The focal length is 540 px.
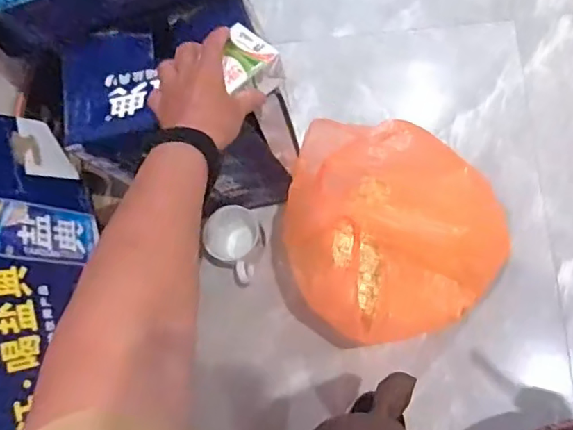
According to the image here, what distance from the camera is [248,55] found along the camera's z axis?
1.873 feet

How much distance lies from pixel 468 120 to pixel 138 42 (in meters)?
0.521

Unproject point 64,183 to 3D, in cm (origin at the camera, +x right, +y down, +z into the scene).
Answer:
(-27.1, -3.9, 75.5)

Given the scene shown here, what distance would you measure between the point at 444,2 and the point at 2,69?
0.704m

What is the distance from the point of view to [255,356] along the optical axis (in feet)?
2.717

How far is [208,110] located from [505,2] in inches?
27.49

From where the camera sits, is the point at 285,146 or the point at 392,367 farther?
the point at 392,367

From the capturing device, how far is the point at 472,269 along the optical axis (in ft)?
2.511

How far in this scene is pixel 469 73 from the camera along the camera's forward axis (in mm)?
905

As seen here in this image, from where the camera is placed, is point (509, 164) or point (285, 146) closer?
point (285, 146)

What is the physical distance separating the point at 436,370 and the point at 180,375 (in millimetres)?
566

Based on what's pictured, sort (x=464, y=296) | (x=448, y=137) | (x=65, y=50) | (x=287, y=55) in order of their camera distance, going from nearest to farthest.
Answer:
1. (x=65, y=50)
2. (x=464, y=296)
3. (x=448, y=137)
4. (x=287, y=55)

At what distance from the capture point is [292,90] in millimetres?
985

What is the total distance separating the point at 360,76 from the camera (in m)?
0.946

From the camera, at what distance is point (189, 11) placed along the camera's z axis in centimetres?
69.7

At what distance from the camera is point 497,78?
89.1 cm

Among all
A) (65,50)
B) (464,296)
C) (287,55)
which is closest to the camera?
(65,50)

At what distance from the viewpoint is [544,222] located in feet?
2.630

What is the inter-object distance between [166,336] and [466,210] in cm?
53.5

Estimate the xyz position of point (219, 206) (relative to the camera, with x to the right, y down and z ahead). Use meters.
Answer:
(-0.091, -0.012, 0.842)

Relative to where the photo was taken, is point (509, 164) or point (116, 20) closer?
point (116, 20)

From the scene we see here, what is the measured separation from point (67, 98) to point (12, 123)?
0.317 feet

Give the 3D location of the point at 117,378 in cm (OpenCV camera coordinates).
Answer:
(-7.9, 8.1, 28.4)
